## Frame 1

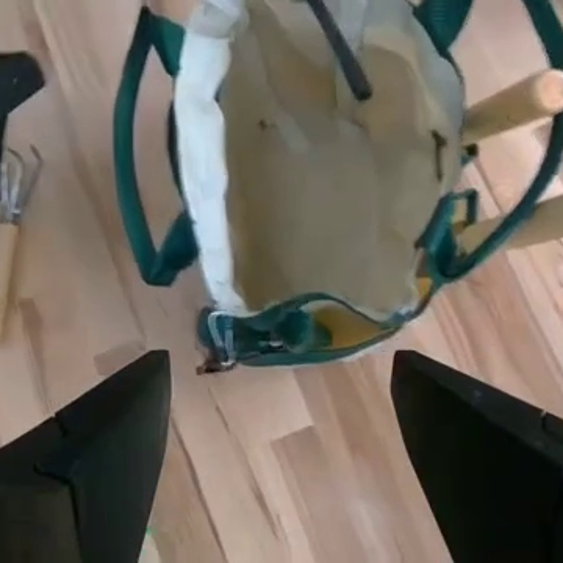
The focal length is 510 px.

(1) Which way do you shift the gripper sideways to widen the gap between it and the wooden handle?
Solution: Right.
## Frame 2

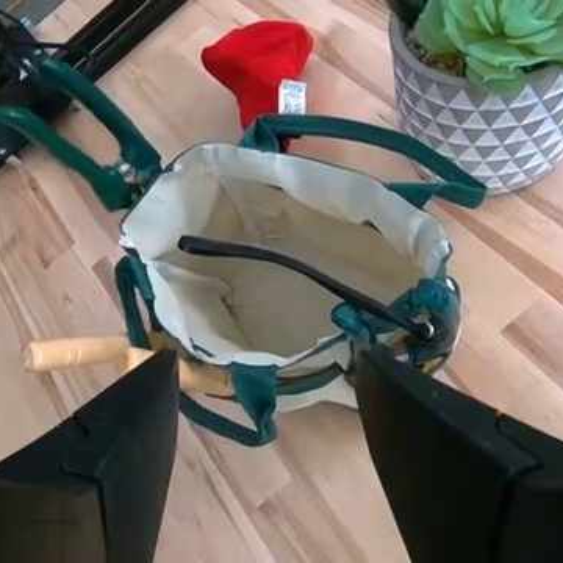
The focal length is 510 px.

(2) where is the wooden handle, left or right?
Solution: Left.
